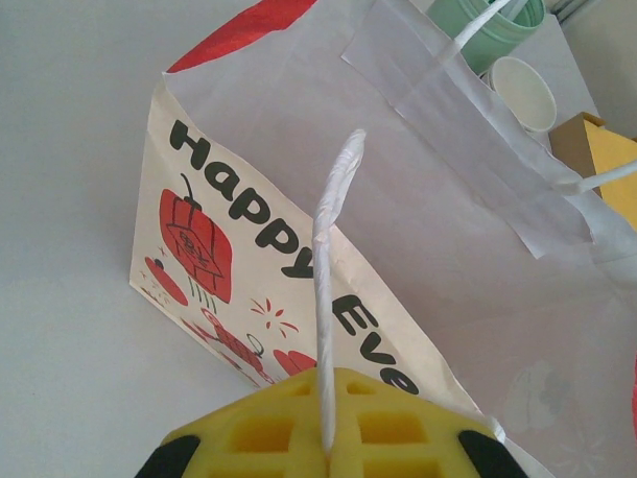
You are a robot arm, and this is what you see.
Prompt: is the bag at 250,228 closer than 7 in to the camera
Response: yes

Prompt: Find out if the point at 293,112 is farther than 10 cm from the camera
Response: yes

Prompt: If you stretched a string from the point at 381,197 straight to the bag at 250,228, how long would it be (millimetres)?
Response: ~146 mm

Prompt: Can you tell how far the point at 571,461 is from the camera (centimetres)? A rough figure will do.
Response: ~17 cm

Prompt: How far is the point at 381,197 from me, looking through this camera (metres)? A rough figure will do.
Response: ~0.26 m

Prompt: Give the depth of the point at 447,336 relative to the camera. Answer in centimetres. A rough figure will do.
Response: ~31 cm

